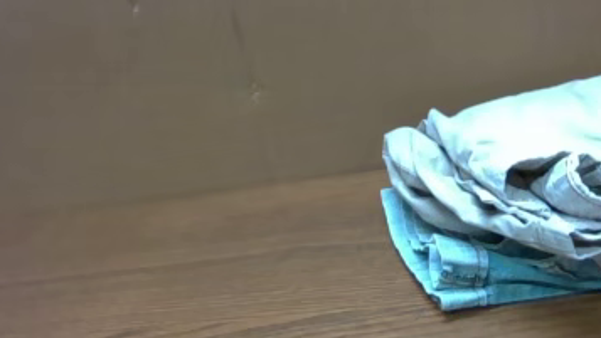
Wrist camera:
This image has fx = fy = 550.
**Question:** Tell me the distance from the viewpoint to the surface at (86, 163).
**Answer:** 67.2 centimeters.

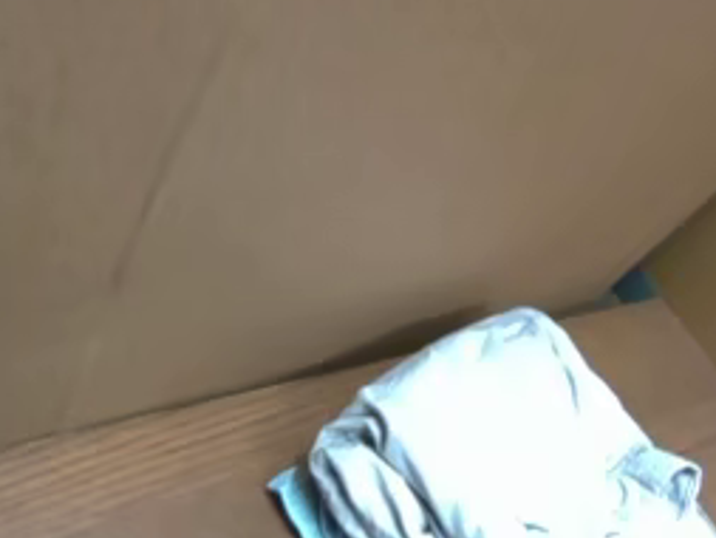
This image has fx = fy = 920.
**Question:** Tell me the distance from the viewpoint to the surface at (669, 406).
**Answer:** 92.8 centimeters.

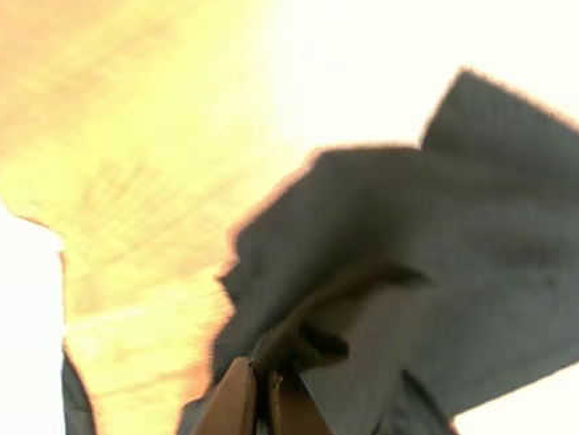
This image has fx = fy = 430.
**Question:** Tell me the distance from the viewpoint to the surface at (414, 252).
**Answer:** 30.6 centimeters.

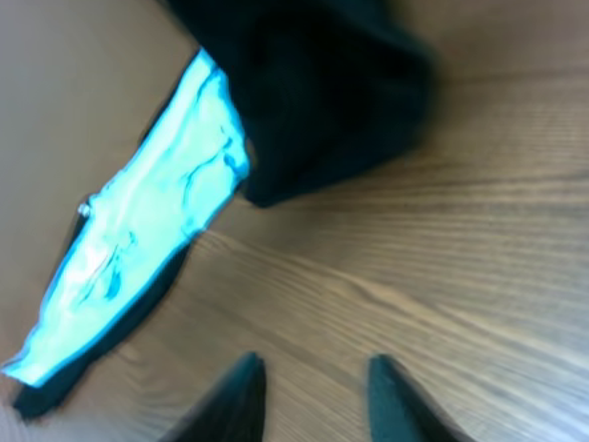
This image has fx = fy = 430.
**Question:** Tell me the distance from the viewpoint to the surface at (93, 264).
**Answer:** 63.3 centimeters.

